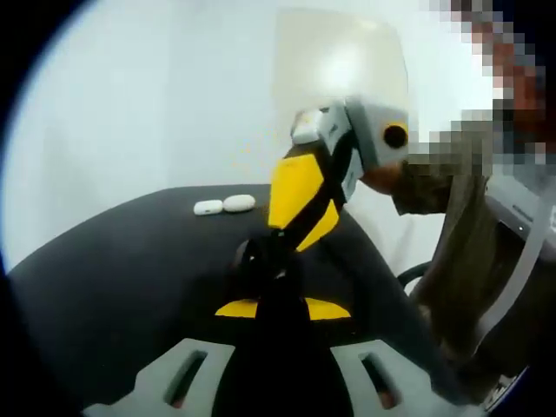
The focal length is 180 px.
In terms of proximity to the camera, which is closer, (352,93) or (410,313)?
(410,313)

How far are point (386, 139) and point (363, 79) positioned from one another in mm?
627

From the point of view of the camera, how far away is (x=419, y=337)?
0.076 meters

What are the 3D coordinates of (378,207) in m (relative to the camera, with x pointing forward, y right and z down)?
(0.672, 0.379, -0.032)

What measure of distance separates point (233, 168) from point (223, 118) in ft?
0.678

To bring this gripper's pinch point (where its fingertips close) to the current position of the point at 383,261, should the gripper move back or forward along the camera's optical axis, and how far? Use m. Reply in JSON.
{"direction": "forward", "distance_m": 0.050}

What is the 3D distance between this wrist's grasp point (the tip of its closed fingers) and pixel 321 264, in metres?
0.065

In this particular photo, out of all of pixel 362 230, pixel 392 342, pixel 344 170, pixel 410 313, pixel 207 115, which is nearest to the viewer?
pixel 392 342

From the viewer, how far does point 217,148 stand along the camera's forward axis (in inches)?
26.02

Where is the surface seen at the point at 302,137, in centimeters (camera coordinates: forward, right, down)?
(11.9, 1.3, -5.3)

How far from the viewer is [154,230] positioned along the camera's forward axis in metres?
0.246

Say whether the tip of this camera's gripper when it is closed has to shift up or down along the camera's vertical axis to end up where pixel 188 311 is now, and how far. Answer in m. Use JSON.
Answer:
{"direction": "down", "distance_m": 0.020}

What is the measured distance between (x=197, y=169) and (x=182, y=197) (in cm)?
25.4

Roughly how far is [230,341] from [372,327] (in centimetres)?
9.1

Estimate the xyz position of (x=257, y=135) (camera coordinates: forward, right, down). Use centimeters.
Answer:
(63.6, -9.9, -29.9)

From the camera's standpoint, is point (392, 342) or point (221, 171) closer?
point (392, 342)

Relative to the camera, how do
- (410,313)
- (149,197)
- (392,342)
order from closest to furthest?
(392,342) → (410,313) → (149,197)

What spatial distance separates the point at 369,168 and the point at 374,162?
0.013 metres

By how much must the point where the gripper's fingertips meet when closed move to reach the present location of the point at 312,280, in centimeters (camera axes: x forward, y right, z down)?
(2.9, 2.7, 0.7)

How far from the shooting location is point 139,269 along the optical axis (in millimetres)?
145

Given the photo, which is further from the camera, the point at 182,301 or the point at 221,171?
the point at 221,171

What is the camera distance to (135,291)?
11.4cm

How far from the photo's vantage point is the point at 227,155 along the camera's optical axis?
67.0 cm

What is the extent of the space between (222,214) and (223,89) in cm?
56.5

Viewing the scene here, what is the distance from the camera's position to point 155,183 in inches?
25.05

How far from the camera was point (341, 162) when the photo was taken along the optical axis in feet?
0.553

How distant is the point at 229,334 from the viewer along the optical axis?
6.5 centimetres
